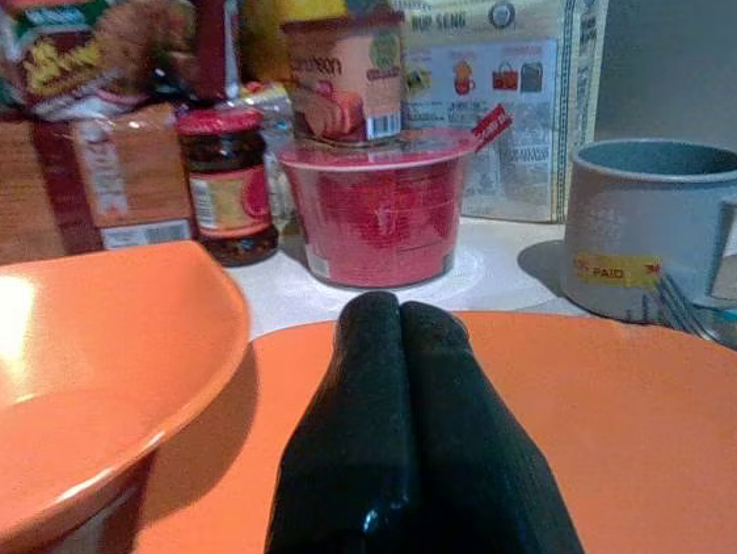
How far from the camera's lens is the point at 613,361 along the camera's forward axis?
23.0 centimetres

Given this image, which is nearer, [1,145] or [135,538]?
[135,538]

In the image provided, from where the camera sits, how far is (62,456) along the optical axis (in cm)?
20.4

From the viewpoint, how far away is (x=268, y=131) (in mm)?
405

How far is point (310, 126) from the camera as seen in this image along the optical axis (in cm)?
37.2

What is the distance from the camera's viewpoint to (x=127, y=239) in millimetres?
401

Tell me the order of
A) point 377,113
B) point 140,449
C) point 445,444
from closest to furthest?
point 445,444 < point 140,449 < point 377,113

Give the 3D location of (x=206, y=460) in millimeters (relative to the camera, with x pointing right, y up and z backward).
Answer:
(-59, -66, -190)

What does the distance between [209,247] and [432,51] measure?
217mm

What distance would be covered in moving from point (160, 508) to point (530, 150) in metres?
0.34

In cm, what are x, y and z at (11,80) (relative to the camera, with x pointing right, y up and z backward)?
(-24.3, 13.3, -35.5)

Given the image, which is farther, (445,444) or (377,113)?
(377,113)

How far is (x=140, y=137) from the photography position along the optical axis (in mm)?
373

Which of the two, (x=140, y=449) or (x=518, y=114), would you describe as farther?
(x=518, y=114)

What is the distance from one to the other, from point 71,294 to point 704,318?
0.998 feet

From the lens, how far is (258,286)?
35.8 centimetres

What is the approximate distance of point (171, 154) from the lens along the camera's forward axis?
1.260 feet

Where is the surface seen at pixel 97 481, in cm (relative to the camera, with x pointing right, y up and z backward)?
(-6.6, -5.0, -12.6)

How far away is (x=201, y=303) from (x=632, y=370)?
184mm

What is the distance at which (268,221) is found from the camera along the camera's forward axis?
0.39m

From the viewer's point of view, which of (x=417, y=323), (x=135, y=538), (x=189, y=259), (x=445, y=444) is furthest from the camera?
(x=189, y=259)

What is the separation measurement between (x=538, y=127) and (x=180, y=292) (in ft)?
0.91

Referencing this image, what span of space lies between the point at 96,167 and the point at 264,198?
0.397ft
